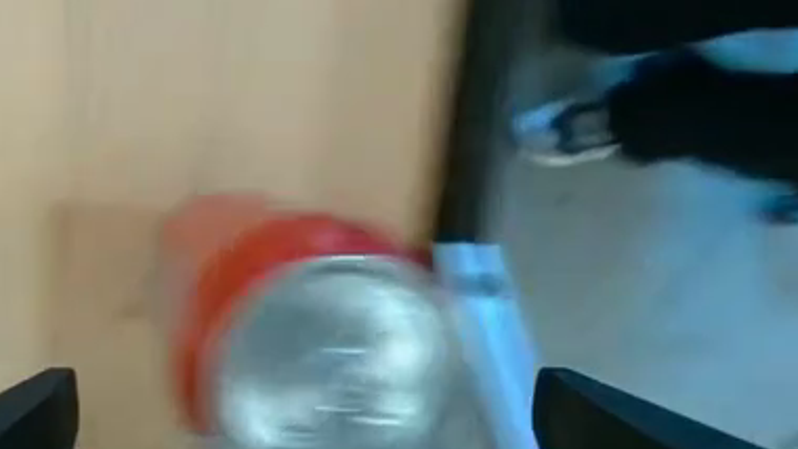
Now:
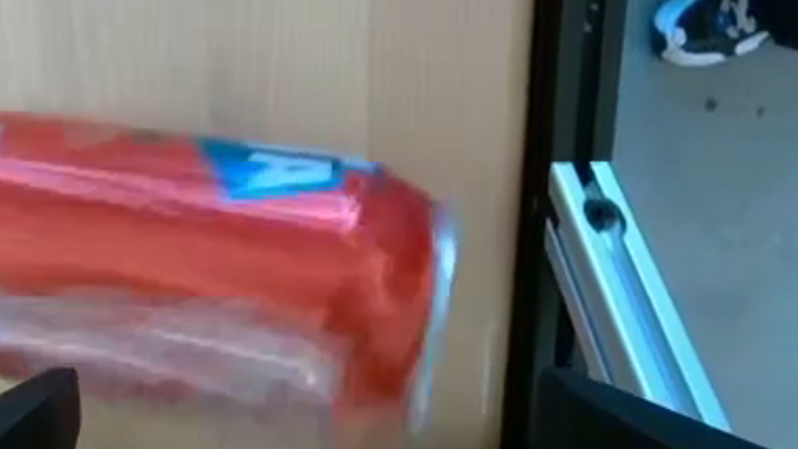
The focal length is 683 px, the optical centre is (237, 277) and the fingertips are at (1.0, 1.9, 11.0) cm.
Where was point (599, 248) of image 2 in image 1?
[489, 312]
